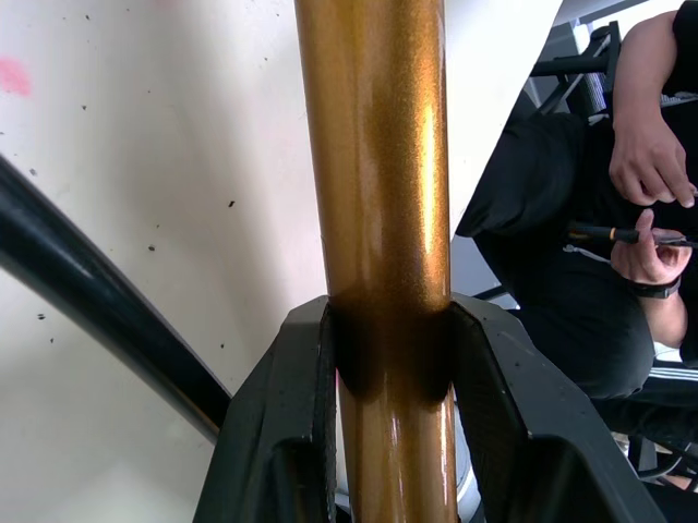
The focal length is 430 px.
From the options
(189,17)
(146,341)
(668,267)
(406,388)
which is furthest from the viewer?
(668,267)

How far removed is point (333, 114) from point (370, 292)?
3.4 cm

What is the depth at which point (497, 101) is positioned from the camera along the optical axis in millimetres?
233

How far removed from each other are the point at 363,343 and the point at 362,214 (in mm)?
26

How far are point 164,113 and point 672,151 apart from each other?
749mm

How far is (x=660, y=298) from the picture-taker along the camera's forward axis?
2.220 ft

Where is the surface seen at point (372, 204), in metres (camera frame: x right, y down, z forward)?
(0.004, -0.010, 0.079)

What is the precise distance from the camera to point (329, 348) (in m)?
0.082

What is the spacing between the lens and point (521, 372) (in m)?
0.066

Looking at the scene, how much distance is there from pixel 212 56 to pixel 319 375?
3.97 inches

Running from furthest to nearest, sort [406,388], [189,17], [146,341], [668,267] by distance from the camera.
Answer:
[668,267], [189,17], [406,388], [146,341]

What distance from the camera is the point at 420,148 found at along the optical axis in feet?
0.257

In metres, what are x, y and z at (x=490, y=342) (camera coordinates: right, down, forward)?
(0.024, 0.014, 0.071)

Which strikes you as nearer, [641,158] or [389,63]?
[389,63]

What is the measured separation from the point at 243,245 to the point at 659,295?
0.757 meters

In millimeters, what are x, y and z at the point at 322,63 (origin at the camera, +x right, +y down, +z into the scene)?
(-5, -36, 79)

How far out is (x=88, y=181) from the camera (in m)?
0.101

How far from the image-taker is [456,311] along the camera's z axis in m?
0.084

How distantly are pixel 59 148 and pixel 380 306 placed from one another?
8.0cm

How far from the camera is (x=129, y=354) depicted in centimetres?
6.5

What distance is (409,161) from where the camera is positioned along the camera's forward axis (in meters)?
0.078

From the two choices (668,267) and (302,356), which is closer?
(302,356)

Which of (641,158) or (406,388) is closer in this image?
(406,388)
